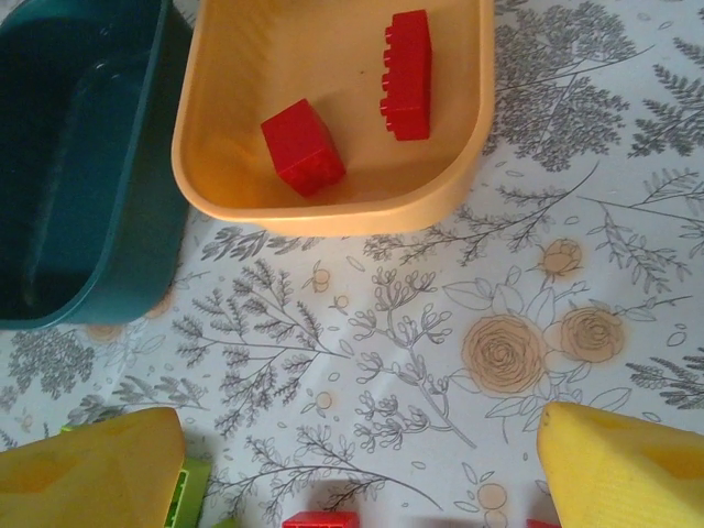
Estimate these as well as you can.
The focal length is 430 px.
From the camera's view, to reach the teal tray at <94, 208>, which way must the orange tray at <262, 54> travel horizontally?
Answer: left
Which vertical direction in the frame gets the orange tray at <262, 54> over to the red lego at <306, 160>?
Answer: down
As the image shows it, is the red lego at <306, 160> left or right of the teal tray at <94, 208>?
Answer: right
